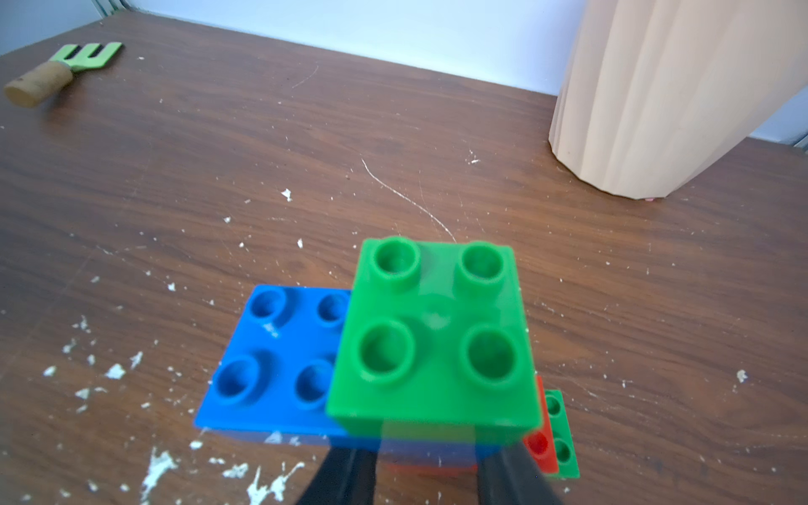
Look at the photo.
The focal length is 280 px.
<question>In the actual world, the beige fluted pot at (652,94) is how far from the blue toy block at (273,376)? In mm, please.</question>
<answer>306 mm</answer>
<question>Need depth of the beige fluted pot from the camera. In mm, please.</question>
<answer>223 mm</answer>
